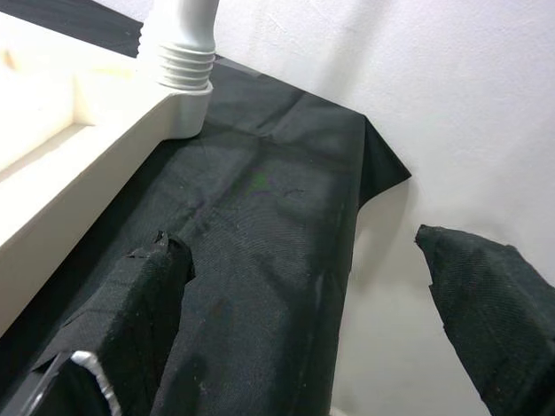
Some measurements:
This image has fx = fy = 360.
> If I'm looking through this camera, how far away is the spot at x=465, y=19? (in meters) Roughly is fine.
About 0.43 meters
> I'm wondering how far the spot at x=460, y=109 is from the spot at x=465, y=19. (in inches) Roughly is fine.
About 4 inches
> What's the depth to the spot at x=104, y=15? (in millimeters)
About 524 millimeters
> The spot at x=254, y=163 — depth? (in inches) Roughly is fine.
About 12 inches
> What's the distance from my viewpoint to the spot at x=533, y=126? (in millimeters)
About 459 millimeters
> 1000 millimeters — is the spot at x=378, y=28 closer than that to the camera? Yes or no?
Yes
